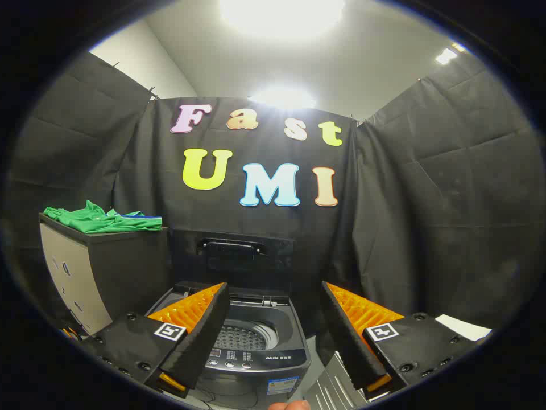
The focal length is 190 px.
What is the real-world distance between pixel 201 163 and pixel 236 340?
3.627ft

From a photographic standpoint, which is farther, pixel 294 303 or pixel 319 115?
pixel 319 115

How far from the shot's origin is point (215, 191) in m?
1.089

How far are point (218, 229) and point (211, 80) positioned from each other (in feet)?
7.679

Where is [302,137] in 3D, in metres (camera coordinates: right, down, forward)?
(0.209, -0.556, 1.244)

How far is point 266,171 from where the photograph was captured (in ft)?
3.752

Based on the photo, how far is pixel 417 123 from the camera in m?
0.694

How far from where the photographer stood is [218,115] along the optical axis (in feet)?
3.928

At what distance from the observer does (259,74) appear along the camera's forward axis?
182.2 centimetres

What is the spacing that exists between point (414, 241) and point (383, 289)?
0.979 ft

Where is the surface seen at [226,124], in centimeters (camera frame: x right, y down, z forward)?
(-33.8, -65.6, 119.0)

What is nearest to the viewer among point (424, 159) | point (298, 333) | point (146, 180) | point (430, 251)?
point (298, 333)

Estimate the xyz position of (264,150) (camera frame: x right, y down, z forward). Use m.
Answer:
(-0.056, -0.407, 1.170)

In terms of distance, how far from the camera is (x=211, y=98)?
4.008 ft

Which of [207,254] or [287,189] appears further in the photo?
[287,189]

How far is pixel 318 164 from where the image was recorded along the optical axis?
121.5 centimetres

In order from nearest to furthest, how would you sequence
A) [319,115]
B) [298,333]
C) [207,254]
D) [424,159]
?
1. [298,333]
2. [207,254]
3. [424,159]
4. [319,115]

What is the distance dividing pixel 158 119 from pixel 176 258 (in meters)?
1.238

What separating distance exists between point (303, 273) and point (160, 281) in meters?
0.851

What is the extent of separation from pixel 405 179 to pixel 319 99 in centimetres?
211.0

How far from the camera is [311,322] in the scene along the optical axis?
98.0 centimetres

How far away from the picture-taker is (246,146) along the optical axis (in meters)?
1.168

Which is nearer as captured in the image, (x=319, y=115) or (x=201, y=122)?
(x=201, y=122)
